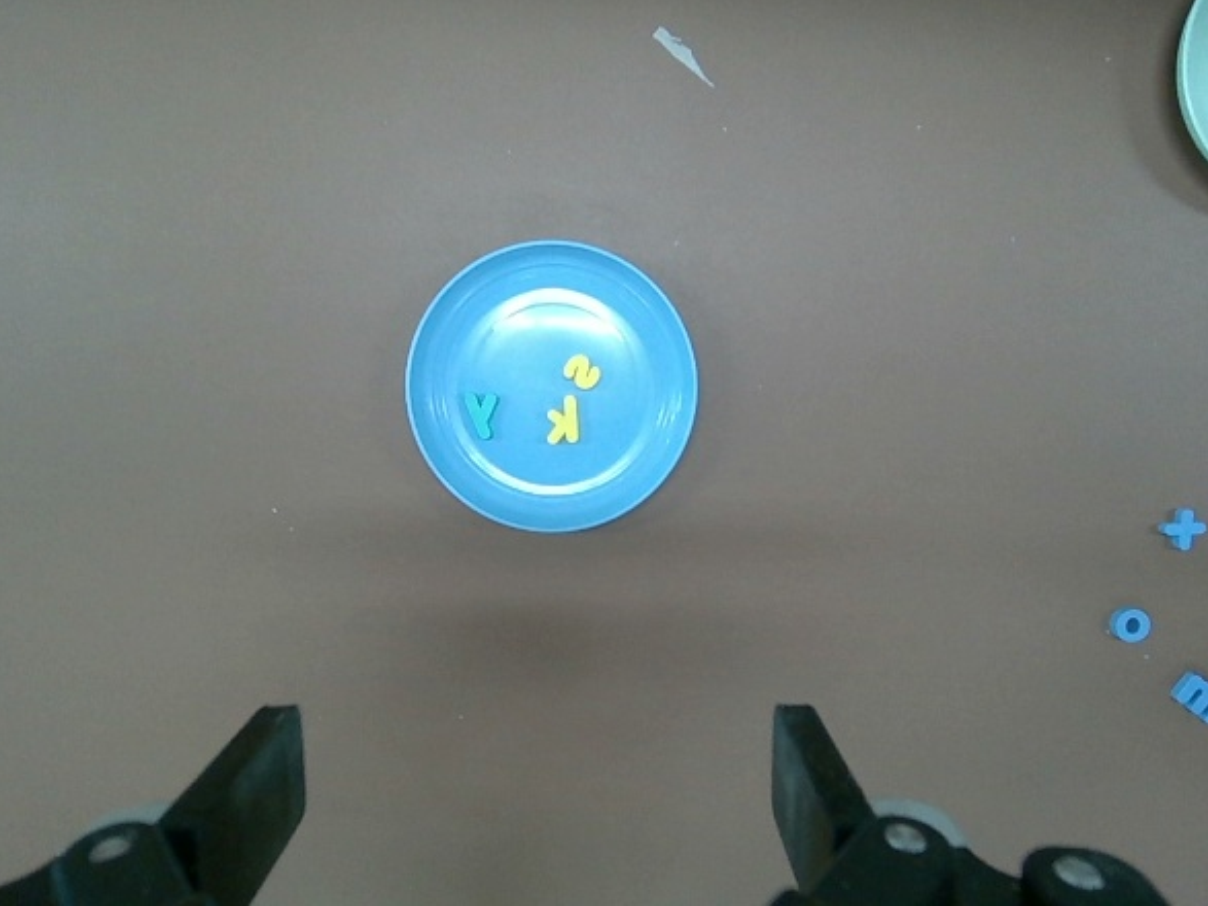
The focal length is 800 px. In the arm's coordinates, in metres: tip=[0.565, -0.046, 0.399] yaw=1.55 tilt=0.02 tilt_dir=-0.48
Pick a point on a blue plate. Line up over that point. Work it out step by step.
Blue plate: at (550, 369)
Where the gripper would land: (582, 448)
Offset right in the image ≈ -0.021 m
Offset up in the image ≈ 0.055 m
Image right, in the arm's axes = (cos(yaw), sin(yaw)) = (cos(1.55), sin(1.55)) = (0.021, 1.000)
Image up, in the arm's axes = (-sin(yaw), cos(yaw)) = (-1.000, 0.021)
Move = offset right × image right + offset up × image up = -0.021 × (0.021, 1.000) + 0.055 × (-1.000, 0.021) = (-0.055, -0.020) m
Target = tip + move = (0.565, -0.046) + (-0.055, -0.020) = (0.510, -0.066) m
Length of the move = √((-0.055)² + (-0.020)²) = 0.059 m
Lined up before moving (within 0.02 m)? 0.059 ≥ 0.02, so no
